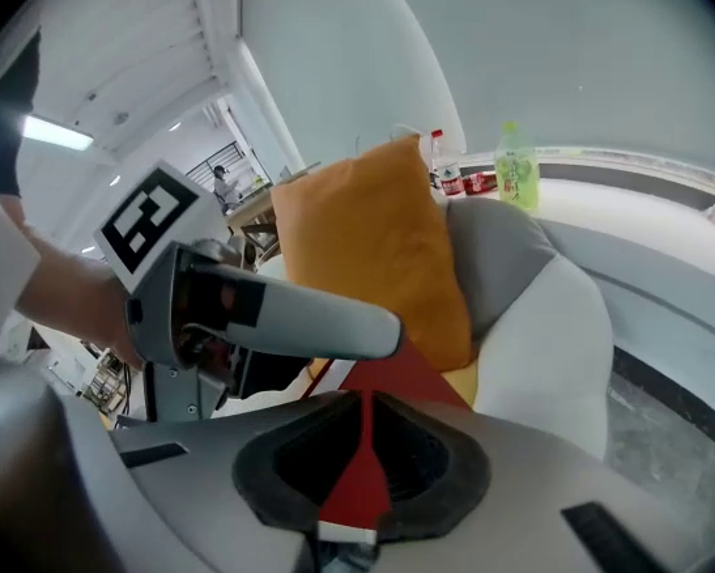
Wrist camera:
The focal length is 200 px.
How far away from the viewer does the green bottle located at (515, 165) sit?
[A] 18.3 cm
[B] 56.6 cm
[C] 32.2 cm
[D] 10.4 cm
[C] 32.2 cm
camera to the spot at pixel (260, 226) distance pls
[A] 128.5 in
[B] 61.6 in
[B] 61.6 in
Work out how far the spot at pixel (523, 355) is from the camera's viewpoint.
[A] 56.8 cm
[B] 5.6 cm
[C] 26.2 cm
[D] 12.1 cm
[C] 26.2 cm
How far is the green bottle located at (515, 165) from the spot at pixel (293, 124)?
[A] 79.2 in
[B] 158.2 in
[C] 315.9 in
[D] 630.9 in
[A] 79.2 in
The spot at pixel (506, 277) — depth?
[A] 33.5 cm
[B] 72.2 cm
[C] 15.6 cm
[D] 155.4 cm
[A] 33.5 cm
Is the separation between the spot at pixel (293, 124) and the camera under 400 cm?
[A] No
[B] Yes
[B] Yes
